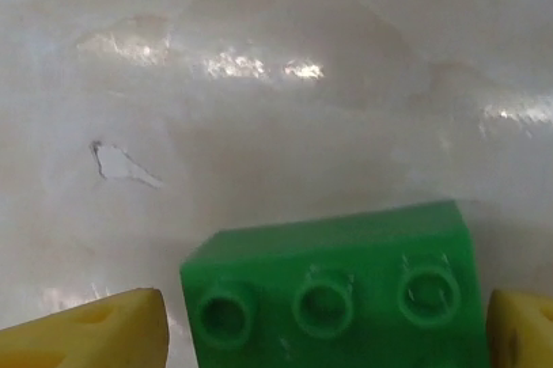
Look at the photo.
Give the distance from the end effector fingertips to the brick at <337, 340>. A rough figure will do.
Roughly 1 cm
